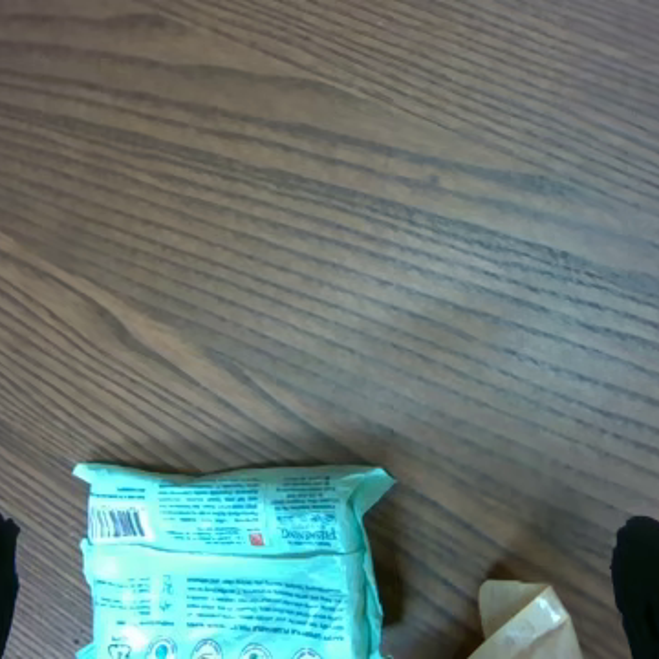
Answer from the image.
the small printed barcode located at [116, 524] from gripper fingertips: 16 centimeters
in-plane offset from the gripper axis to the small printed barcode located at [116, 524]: left by 8 centimeters; down by 9 centimeters
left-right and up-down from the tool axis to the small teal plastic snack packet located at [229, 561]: left by 4 centimeters; down by 9 centimeters
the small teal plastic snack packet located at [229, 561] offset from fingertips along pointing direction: 9 centimeters
